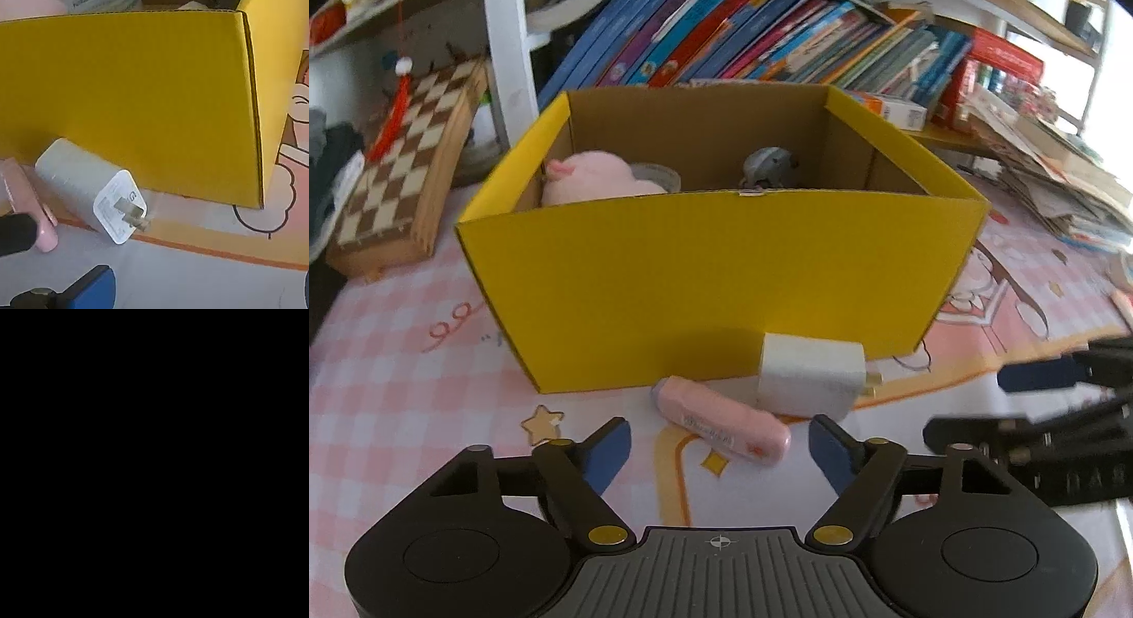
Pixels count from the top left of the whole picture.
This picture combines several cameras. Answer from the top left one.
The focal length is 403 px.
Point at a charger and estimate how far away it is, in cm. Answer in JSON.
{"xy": [92, 195], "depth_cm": 18.4}
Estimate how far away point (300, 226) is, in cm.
20.5
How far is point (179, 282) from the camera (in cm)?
19.6
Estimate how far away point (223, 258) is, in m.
0.20
